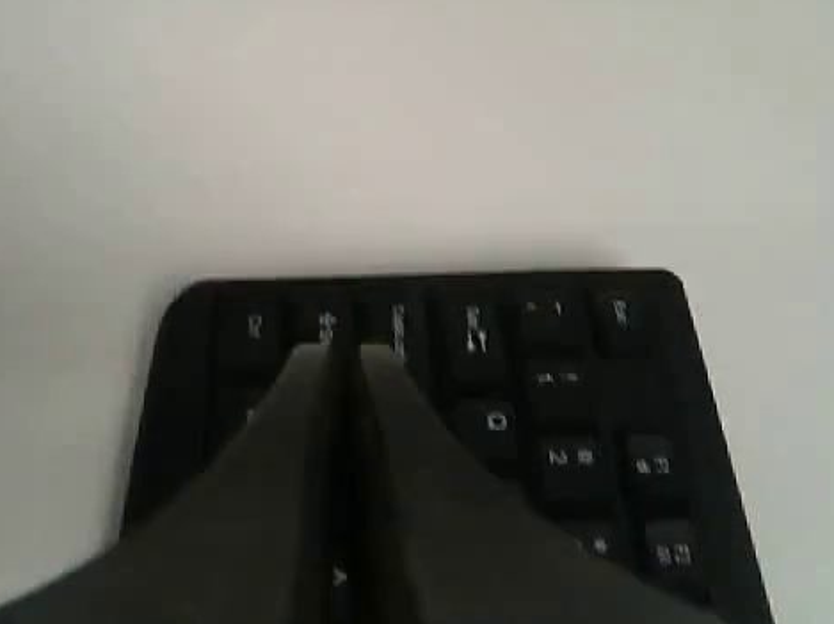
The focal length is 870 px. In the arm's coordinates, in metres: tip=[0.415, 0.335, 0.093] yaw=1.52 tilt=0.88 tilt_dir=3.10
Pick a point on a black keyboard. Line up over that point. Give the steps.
Black keyboard: at (568, 377)
Going straight down, the gripper lands at: (328, 570)
Error right in the picture ≈ 0.058 m
Error up in the picture ≈ 0.042 m
Picture right, in the arm's axes = (cos(yaw), sin(yaw)) = (cos(1.52), sin(1.52)) = (0.051, 0.999)
Picture up, in the arm's axes = (-sin(yaw), cos(yaw)) = (-0.999, 0.051)
Move = error right × picture right + error up × picture up = 0.058 × (0.051, 0.999) + 0.042 × (-0.999, 0.051) = (-0.039, 0.060) m
New position = tip + move = (0.415, 0.335) + (-0.039, 0.060) = (0.376, 0.395) m
Length of the move = √((-0.039)² + 0.060²) = 0.072 m
Lined up already (within 0.02 m)? 0.072 ≥ 0.02, so no
